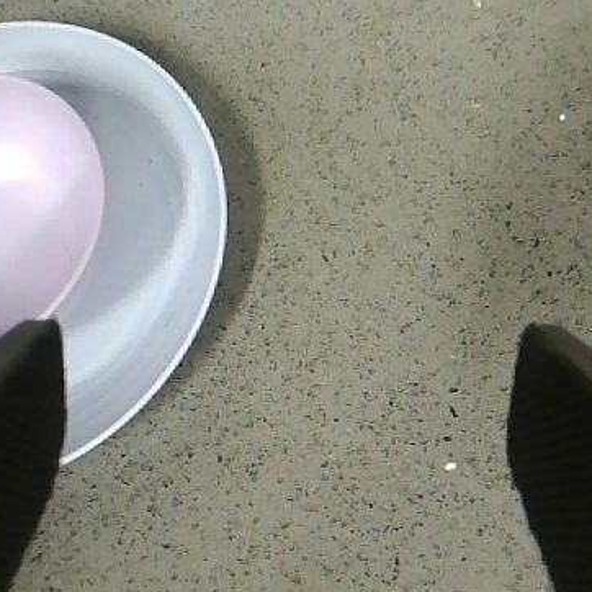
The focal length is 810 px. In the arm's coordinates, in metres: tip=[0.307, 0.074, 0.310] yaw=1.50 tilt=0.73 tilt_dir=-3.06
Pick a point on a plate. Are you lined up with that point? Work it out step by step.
Plate: pixel (133, 314)
Where the gripper would land if it went straight down: (360, 444)
Gap right in the image ≈ -0.102 m
Gap up in the image ≈ 0.055 m
Image right, in the arm's axes = (cos(yaw), sin(yaw)) = (cos(1.50), sin(1.50)) = (0.071, 0.997)
Image up, in the arm's axes = (-sin(yaw), cos(yaw)) = (-0.997, 0.071)
Move = gap right × image right + gap up × image up = -0.102 × (0.071, 0.997) + 0.055 × (-0.997, 0.071) = (-0.062, -0.098) m
Goal = tip + move = (0.307, 0.074) + (-0.062, -0.098) = (0.245, -0.024) m
Length of the move = √((-0.062)² + (-0.098)²) = 0.116 m
Lined up (within 0.02 m)? 0.116 ≥ 0.02, so no
